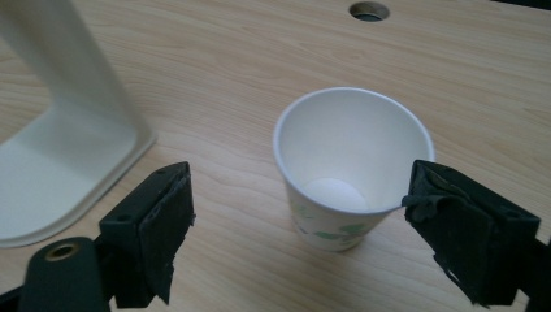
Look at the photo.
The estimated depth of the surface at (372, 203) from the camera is 18.0 cm.
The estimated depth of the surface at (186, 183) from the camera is 9.0 cm.
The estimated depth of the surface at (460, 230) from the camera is 7.2 cm.
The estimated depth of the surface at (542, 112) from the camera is 24.1 cm.
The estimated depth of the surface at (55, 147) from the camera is 22.2 cm.
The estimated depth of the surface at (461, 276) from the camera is 7.2 cm.
